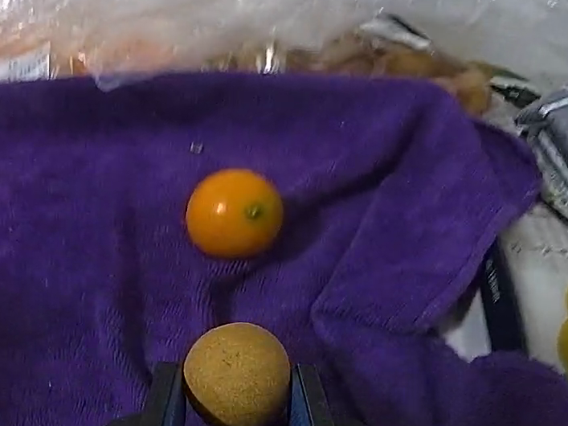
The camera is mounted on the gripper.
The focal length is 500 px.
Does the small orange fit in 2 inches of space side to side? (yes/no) Yes
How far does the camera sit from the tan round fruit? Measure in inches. 4.3 inches
